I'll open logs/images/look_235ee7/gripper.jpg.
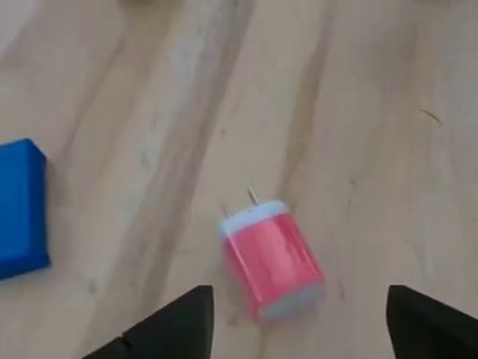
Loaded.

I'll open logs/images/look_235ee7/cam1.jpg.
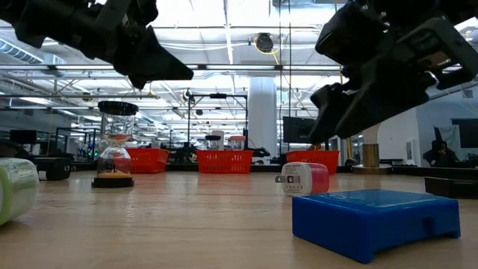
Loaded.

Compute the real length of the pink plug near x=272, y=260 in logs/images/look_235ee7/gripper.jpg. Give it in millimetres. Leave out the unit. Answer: 48
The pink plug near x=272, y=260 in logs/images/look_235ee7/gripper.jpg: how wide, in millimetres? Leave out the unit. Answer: 27
